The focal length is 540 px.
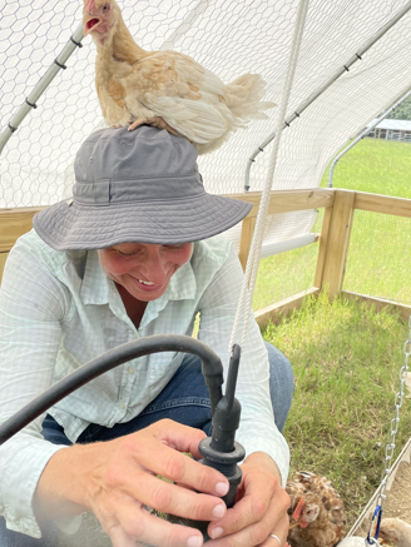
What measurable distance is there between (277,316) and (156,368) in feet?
5.63

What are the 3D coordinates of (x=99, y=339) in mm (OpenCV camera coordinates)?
(-205, 127, 1067)

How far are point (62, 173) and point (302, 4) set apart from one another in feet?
4.00

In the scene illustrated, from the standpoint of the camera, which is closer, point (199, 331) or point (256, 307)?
point (199, 331)

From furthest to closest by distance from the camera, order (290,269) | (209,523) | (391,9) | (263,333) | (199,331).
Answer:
1. (290,269)
2. (263,333)
3. (391,9)
4. (199,331)
5. (209,523)

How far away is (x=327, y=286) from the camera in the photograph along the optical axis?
3.23m

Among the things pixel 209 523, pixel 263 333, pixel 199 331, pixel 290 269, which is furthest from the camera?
pixel 290 269

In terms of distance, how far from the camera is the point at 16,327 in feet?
3.04

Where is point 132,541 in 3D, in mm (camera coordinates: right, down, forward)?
(-76, 279, 588)

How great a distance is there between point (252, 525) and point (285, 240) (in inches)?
93.5

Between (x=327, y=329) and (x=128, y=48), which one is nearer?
(x=128, y=48)

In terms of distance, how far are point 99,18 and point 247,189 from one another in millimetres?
1298

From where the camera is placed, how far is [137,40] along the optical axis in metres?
1.48

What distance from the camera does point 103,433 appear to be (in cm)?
119

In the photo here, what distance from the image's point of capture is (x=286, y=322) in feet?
9.03

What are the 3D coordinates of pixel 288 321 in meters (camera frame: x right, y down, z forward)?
(0.44, 0.25, 2.86)

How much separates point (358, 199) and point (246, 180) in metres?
1.06

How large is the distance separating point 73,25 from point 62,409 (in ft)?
2.90

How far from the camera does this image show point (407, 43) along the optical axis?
7.67ft

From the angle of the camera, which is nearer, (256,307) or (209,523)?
(209,523)

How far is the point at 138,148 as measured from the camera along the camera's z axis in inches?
33.0

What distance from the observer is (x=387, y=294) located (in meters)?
3.25

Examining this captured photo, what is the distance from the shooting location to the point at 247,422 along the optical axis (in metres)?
0.96
